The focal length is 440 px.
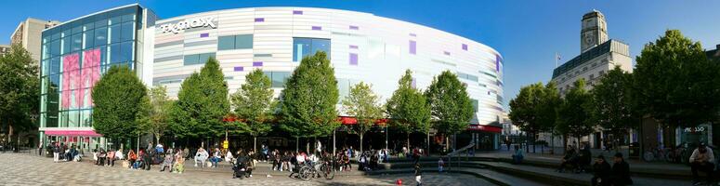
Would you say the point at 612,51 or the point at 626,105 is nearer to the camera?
the point at 626,105

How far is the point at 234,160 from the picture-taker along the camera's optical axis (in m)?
28.2

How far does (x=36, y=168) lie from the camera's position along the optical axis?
26344 mm

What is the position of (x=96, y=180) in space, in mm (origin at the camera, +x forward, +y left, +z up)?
(19672, 11734, -3904)

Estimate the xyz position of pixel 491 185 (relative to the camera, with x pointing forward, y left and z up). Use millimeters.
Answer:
(19625, -5853, -4101)

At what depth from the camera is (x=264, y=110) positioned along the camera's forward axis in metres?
35.6

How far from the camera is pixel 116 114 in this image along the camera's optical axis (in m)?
38.5

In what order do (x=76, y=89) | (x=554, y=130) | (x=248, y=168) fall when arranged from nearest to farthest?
(x=248, y=168), (x=554, y=130), (x=76, y=89)

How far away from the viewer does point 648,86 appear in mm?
23312

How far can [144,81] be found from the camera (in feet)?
150

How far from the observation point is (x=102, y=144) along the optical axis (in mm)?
48969

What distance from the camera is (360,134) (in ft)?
122

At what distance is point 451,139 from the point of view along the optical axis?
159 ft

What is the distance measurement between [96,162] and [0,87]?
3456 centimetres

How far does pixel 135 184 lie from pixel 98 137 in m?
36.5

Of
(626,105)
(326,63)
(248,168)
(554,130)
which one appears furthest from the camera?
(554,130)

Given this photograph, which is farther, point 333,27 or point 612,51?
point 612,51

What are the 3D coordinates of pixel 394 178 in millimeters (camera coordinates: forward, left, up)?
(24297, -1888, -4669)

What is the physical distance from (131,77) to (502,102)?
1643 inches

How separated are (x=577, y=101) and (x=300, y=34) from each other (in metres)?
25.0

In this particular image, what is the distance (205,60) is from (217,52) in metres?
1.42

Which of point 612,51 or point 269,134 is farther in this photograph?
point 612,51

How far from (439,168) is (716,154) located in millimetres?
13446
